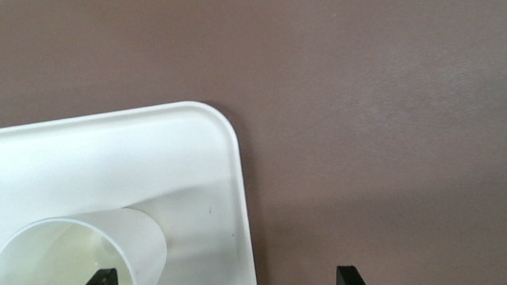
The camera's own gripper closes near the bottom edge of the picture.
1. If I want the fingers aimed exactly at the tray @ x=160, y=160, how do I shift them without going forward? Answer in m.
0.051 to the left; 0.034 up
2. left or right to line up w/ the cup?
left
